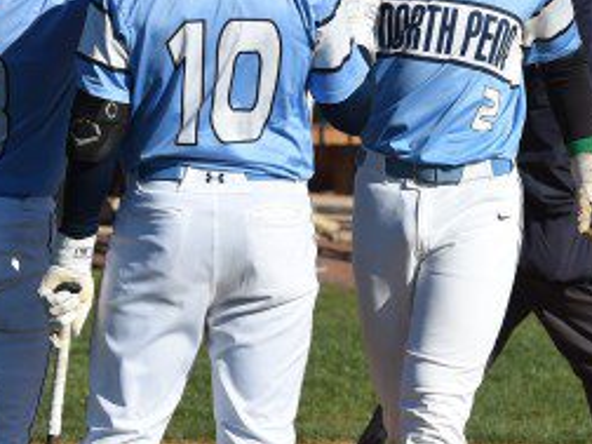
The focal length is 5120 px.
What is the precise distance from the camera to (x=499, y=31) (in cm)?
1309

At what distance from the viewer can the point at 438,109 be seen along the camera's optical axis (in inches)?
511

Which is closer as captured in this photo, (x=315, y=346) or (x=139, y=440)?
(x=139, y=440)

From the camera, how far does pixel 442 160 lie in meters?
13.0

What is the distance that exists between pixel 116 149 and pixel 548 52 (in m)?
2.29

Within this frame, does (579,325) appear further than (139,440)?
Yes

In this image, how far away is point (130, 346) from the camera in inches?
454

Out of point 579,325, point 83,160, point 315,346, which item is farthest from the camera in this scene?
point 315,346

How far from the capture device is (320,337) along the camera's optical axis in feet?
84.2

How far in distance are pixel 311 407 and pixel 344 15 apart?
986 cm

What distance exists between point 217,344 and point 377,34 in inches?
71.1

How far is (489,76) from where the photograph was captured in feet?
42.9

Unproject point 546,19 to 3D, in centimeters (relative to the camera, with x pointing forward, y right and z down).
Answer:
(1337, 65, -53)

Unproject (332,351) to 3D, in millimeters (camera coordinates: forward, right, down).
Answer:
(24652, 175, 622)

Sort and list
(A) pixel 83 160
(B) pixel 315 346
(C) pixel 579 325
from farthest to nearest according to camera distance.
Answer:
(B) pixel 315 346 → (C) pixel 579 325 → (A) pixel 83 160

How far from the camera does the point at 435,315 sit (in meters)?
13.0

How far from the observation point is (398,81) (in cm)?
1309

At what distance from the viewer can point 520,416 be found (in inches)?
837

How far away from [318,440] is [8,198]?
825cm

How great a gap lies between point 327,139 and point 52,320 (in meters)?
25.9

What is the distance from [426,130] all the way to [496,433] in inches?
296

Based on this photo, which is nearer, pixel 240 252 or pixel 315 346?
pixel 240 252

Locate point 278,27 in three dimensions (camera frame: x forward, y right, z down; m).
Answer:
(11.44, -0.04, -0.44)
